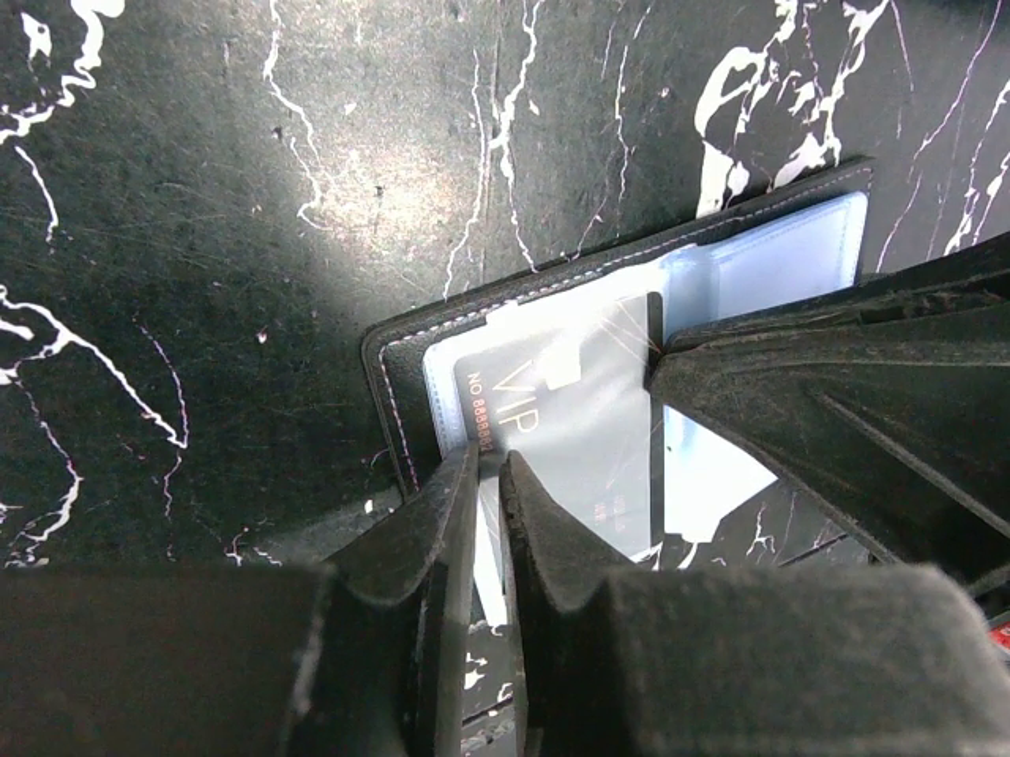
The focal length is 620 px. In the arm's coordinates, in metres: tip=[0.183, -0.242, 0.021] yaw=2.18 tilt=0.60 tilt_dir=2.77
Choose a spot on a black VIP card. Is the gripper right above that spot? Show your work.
Black VIP card: at (559, 395)
Spot straight below the gripper: (477, 451)
Gap right in the image ≈ 0.023 m
Gap up in the image ≈ 0.010 m
Image right, in the arm's axes = (cos(yaw), sin(yaw)) = (cos(2.18), sin(2.18)) = (-0.572, 0.820)
Image up, in the arm's axes = (-sin(yaw), cos(yaw)) = (-0.820, -0.572)
Move = gap right × image right + gap up × image up = 0.023 × (-0.572, 0.820) + 0.010 × (-0.820, -0.572) = (-0.021, 0.013) m
Target = tip + move = (0.183, -0.242) + (-0.021, 0.013) = (0.162, -0.229) m
Length of the move = √((-0.021)² + 0.013²) = 0.025 m
Lined up (within 0.02 m)? 0.025 ≥ 0.02, so no
